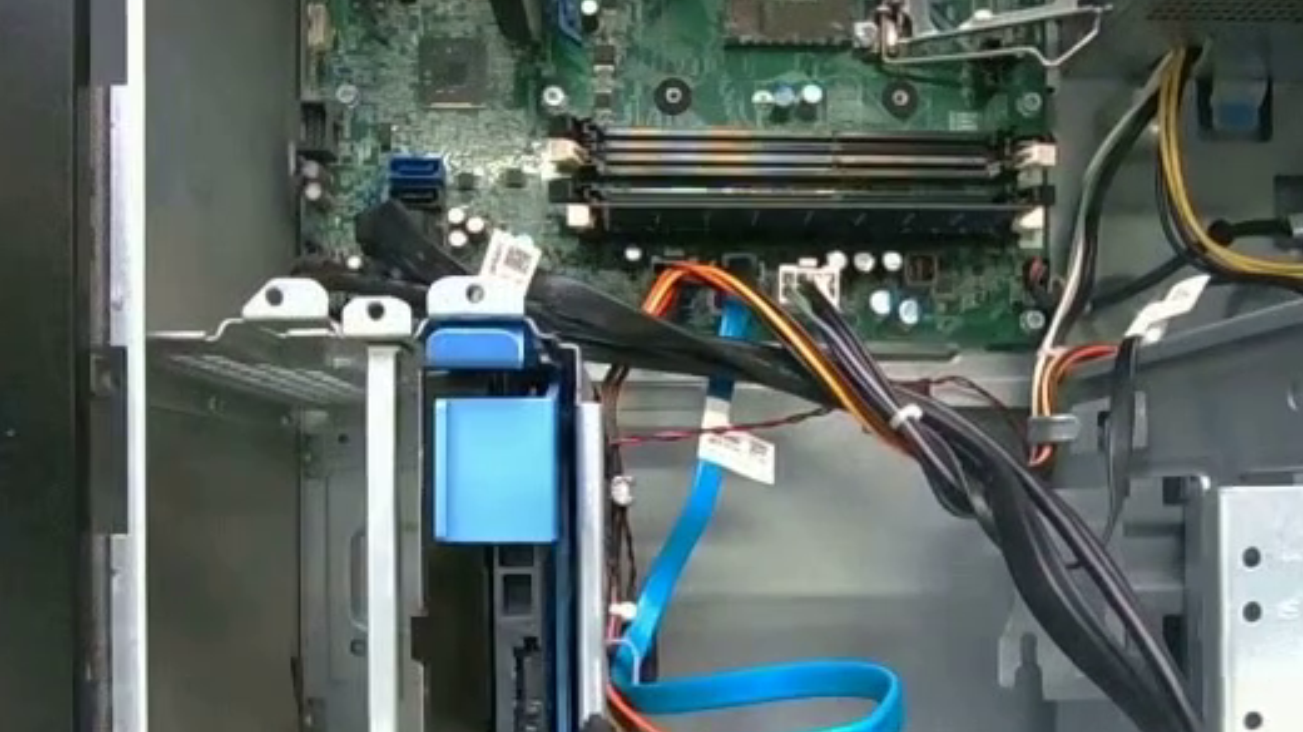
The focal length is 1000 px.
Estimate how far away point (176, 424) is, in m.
0.238
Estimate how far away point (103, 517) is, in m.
0.166
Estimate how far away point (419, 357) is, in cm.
19.1
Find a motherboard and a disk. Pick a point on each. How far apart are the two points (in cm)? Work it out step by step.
Motherboard: pixel (747, 26), depth ≈ 32.2 cm
Disk: pixel (514, 725), depth ≈ 18.6 cm
Offset in the image plane ≈ 20.3 cm
Depth offset = 32.2 - 18.6 = 13.6 cm
Straight-line distance = sqrt(offset in the image plane^2 + depth offset^2) = sqrt(20.3^2 + 13.6^2) = 24.4 cm
